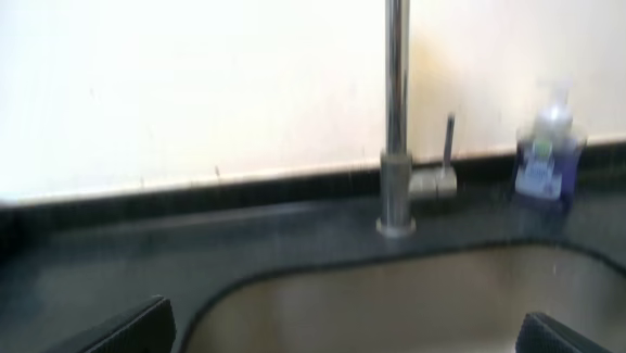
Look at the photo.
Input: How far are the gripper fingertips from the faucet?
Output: The gap between the jaw tips and the faucet is about 12.9 inches.
